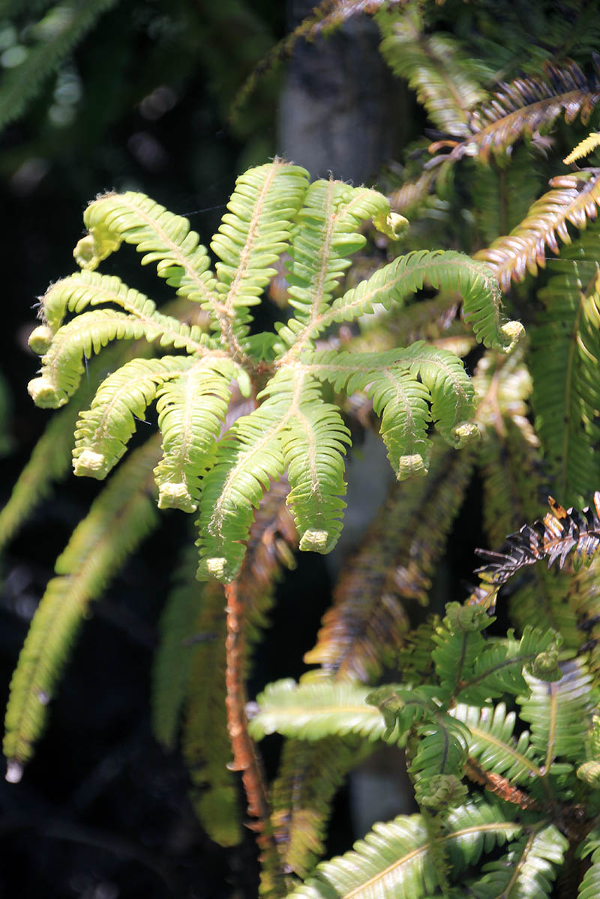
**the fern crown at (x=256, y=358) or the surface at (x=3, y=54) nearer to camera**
Looks like the fern crown at (x=256, y=358).

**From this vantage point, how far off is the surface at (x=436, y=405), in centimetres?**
About 46.6 centimetres from the camera.

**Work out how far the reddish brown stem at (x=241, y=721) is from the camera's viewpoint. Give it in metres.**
I'd estimate 0.556 metres.

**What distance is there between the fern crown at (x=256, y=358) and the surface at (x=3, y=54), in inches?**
About 18.8 inches.

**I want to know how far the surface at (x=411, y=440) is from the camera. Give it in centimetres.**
I'd say 45.0 centimetres.

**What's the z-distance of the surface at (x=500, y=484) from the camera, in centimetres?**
60.6 centimetres.

